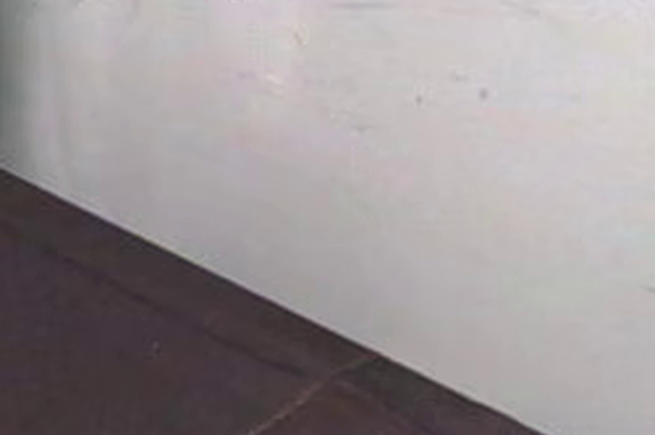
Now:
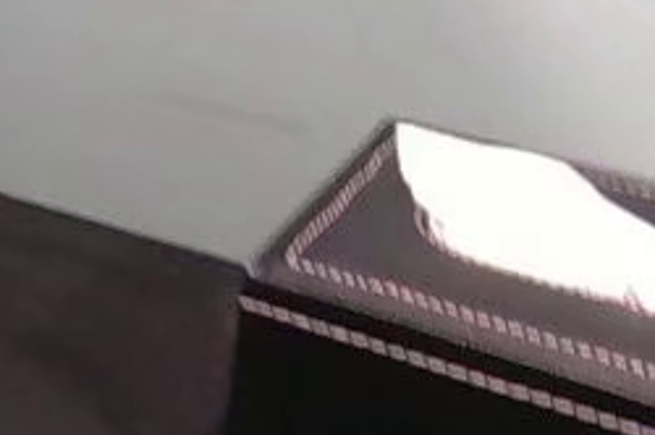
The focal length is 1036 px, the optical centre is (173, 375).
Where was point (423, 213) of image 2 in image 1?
out of view
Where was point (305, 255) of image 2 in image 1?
out of view
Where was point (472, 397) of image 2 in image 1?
out of view
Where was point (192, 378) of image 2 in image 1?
out of view
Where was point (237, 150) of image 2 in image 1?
out of view
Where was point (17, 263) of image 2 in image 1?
out of view
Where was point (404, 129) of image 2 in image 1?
out of view
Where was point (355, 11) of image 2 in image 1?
out of view
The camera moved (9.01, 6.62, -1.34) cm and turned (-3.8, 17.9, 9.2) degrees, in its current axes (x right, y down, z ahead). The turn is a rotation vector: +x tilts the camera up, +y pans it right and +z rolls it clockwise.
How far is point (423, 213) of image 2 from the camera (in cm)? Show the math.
Same point in image 1: out of view, so can't triangulate
Estimated depth ≈ 31.3 cm
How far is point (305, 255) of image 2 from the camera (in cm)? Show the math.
Same point in image 1: out of view, so can't triangulate
Estimated depth ≈ 28.9 cm
